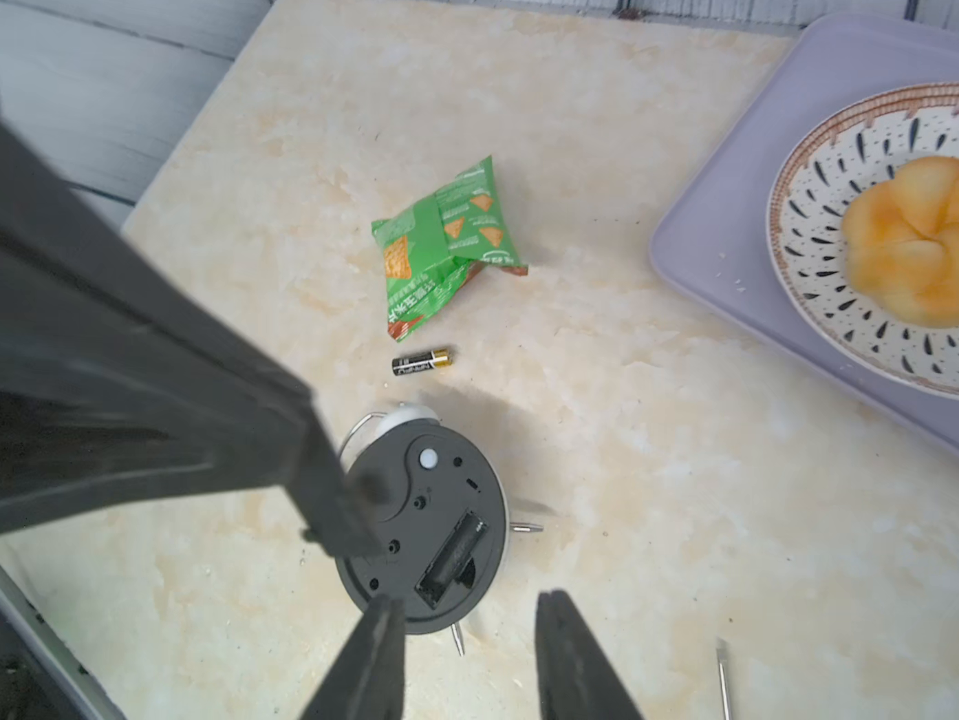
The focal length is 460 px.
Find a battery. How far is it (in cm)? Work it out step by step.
Pixel: (423, 362)
Edge pixels: (392, 367), (453, 355)
Size in pixels = sqrt((453 - 392)**2 + (367 - 355)**2) = 62 px
Physical size ~ 5.3 cm
Depth = focal length * physical size / size in pixels = 460 * 5.3 / 62 = 39.3 cm
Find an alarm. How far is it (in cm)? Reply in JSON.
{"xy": [423, 522], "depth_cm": 28.8}
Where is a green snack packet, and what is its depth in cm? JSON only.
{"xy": [445, 236], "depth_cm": 34.8}
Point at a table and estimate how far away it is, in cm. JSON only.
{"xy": [637, 482], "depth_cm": 30.8}
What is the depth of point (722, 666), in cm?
26.4
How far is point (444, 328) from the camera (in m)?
0.39
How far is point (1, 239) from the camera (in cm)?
6.3
